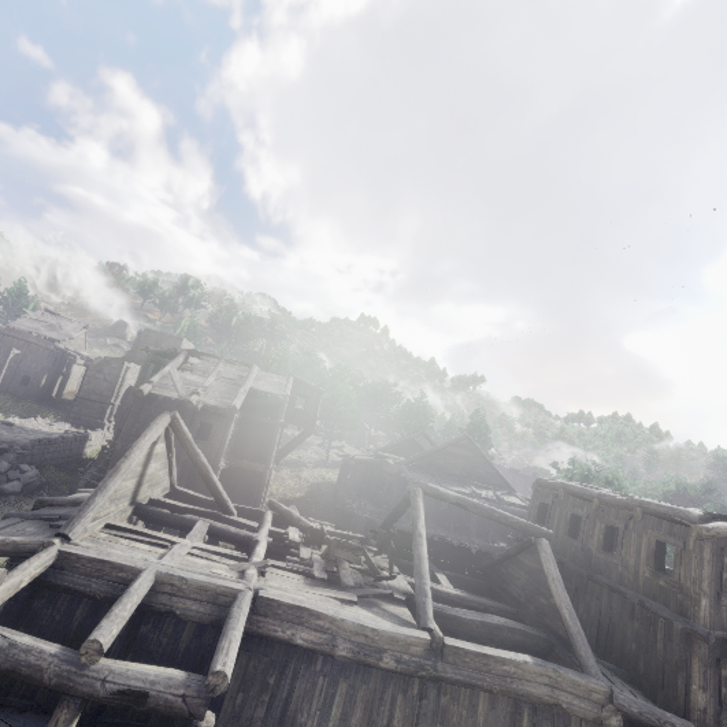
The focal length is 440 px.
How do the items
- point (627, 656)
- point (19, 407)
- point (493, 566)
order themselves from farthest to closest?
1. point (19, 407)
2. point (493, 566)
3. point (627, 656)

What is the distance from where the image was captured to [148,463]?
50.2 feet

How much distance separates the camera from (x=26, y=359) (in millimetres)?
42561

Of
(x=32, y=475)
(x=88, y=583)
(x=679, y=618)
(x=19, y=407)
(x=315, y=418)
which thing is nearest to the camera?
(x=88, y=583)

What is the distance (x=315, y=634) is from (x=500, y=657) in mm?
4564

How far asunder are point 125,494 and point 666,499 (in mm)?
52707

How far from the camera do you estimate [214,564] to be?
1239cm

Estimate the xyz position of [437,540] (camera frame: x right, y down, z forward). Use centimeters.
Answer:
(295, 701, 1793)

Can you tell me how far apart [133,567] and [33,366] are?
42001 mm

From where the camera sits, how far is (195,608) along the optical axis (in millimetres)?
10337

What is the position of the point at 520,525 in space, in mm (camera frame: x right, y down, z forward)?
(5665, 5785, 16140)

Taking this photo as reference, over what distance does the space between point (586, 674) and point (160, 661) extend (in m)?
10.4

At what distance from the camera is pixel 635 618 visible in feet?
47.2

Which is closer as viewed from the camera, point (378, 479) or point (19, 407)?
point (378, 479)

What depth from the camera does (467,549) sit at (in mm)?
18738

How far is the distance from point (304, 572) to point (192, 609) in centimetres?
366

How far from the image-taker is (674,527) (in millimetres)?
13874

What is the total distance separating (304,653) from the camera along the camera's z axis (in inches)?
419

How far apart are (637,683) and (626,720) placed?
3.92 metres

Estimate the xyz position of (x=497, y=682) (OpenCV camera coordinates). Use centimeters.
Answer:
(322, 763, 1101)

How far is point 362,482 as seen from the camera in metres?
38.4

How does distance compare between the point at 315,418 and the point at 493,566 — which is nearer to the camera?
the point at 493,566

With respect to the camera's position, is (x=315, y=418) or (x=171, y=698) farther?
(x=315, y=418)
